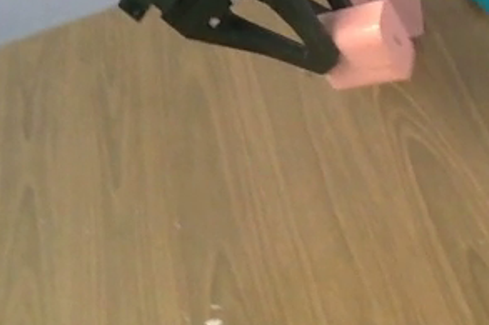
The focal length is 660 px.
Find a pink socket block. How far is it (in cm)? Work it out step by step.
Position in the image: (369, 35)
Opposite edges: (362, 4), (374, 83)
Apparent span = sqrt((374 - 362)**2 + (83 - 4)**2) = 80 px
Real span ~ 4.2 cm
Distance from the camera = focal length * real span / apparent span = 660 * 4.2 / 80 = 34.6 cm
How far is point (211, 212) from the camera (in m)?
0.440
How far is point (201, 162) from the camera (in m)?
0.472
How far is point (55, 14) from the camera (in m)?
0.692
